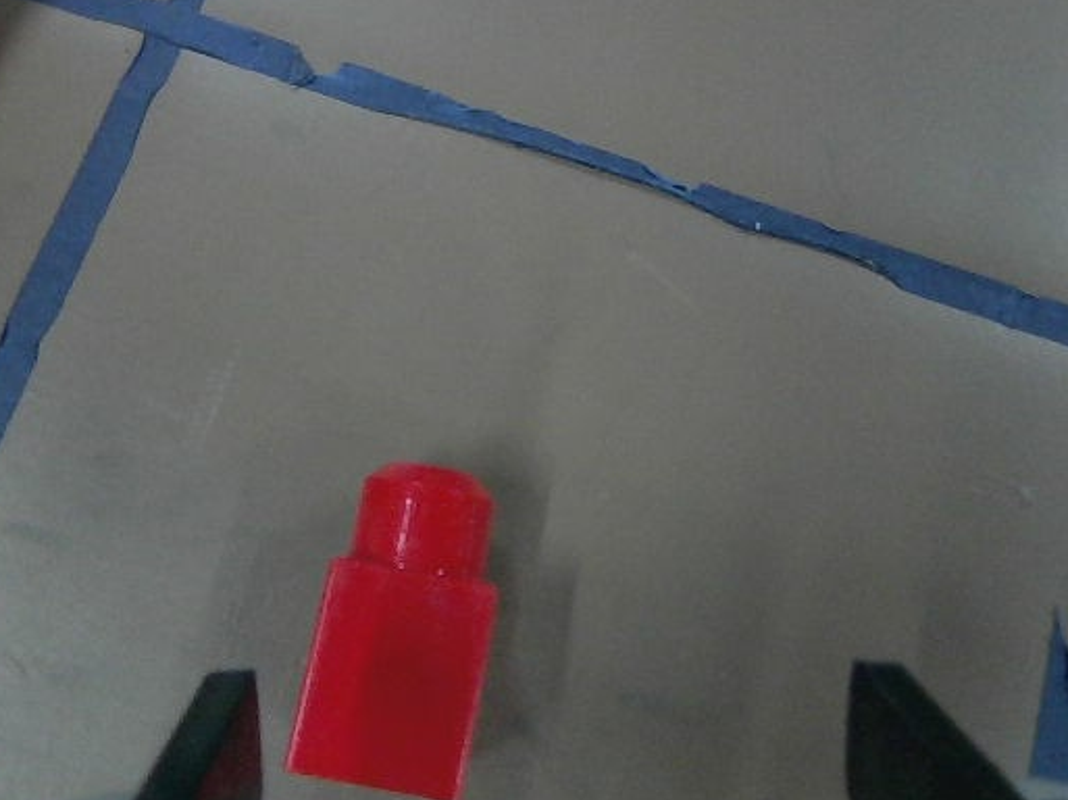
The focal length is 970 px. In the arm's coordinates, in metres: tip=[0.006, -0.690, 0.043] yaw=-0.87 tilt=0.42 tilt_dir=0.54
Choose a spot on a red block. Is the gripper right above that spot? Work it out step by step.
Red block: pixel (392, 692)
Where the gripper would land: (521, 678)
Offset right in the picture ≈ -0.026 m
Offset up in the picture ≈ -0.002 m
Picture right, in the arm's axes = (cos(yaw), sin(yaw)) = (cos(-0.87), sin(-0.87)) = (0.645, -0.764)
Picture up, in the arm's axes = (-sin(yaw), cos(yaw)) = (0.764, 0.645)
Move = offset right × picture right + offset up × picture up = -0.026 × (0.645, -0.764) + (-0.002) × (0.764, 0.645) = (-0.018, 0.019) m
Goal = tip + move = (0.006, -0.690) + (-0.018, 0.019) = (-0.012, -0.671) m
Length of the move = √((-0.018)² + 0.019²) = 0.026 m
Lined up (within 0.02 m)? 0.026 ≥ 0.02, so no
